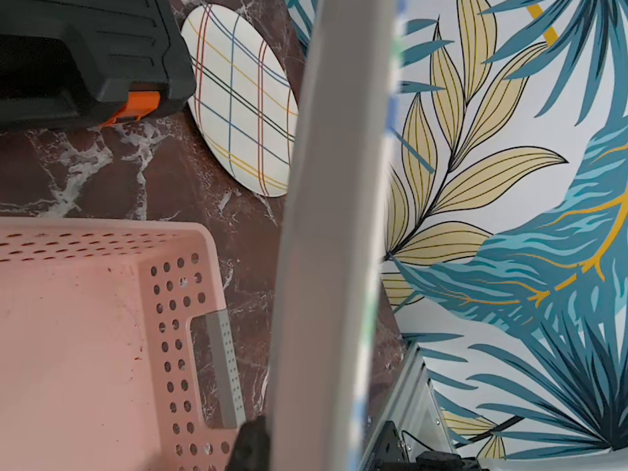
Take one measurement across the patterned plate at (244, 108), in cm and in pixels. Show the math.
Actual span ≈ 25.4 cm
Opposite edges: (207, 5), (275, 196)
Apparent span = √((275 − 207)² + (196 − 5)²) = 203 px
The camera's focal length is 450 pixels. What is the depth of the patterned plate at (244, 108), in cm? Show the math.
Distance from the camera = focal length × actual span / apparent span = 450 × 25.4 / 203 = 56.3 cm
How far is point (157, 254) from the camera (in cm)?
37.6
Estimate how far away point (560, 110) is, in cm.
68.6
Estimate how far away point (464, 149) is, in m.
0.764
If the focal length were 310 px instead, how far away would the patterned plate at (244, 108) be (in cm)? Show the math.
Distance from the camera = focal length × actual span / apparent span = 310 × 25.4 / 203 = 38.8 cm
